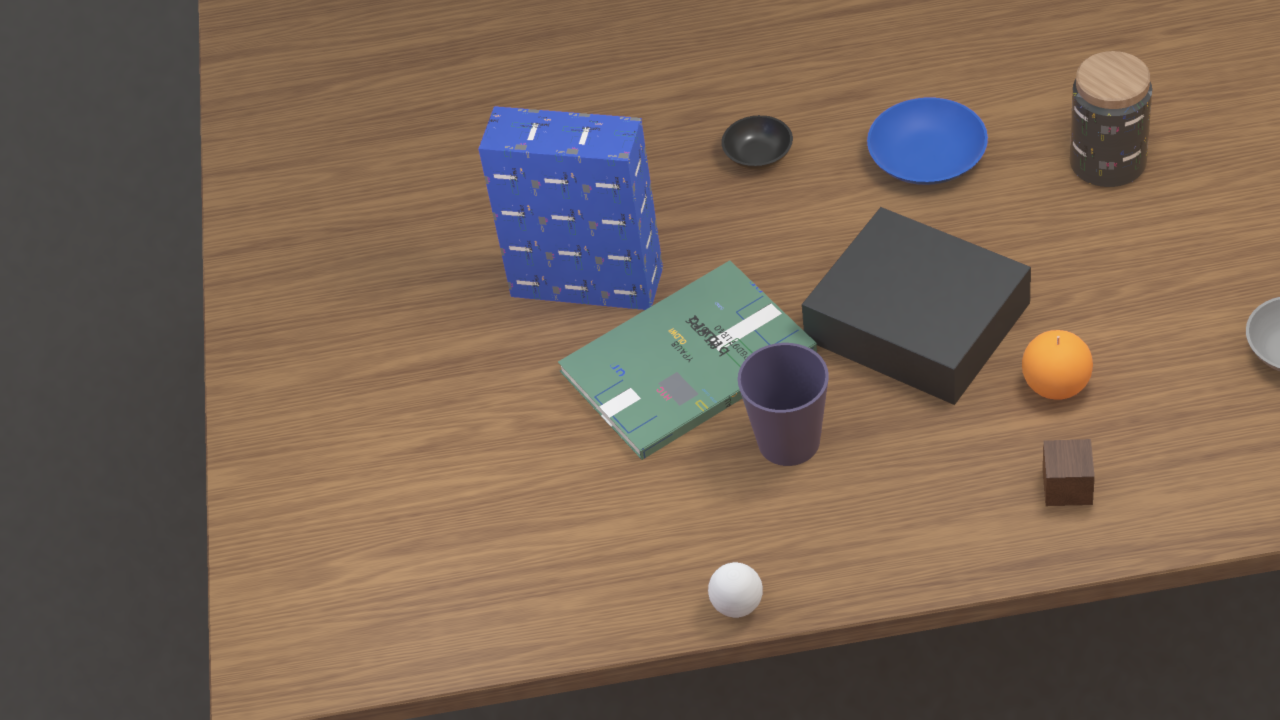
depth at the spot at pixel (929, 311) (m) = 2.37
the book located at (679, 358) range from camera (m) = 2.42
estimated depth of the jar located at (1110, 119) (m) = 2.45
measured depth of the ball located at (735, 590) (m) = 2.19
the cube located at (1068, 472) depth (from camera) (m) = 2.24
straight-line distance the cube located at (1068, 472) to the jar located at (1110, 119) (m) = 0.41
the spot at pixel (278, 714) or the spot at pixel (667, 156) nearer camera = spot at pixel (278, 714)
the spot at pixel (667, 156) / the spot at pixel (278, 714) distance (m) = 0.78
